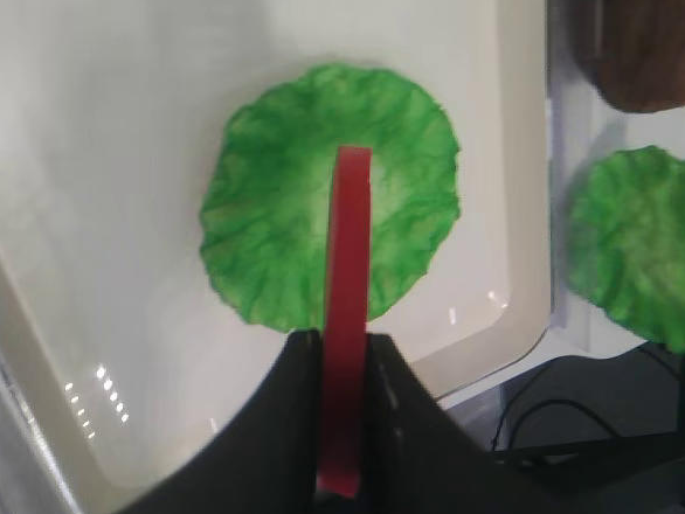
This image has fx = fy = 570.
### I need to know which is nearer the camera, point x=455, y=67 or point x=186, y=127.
point x=186, y=127

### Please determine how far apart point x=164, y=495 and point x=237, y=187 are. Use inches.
6.8

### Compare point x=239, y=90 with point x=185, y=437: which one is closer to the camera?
point x=239, y=90

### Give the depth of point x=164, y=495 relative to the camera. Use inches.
2.6

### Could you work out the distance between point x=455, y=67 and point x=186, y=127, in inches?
5.0

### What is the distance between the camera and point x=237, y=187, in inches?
8.9

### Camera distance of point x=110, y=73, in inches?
8.3

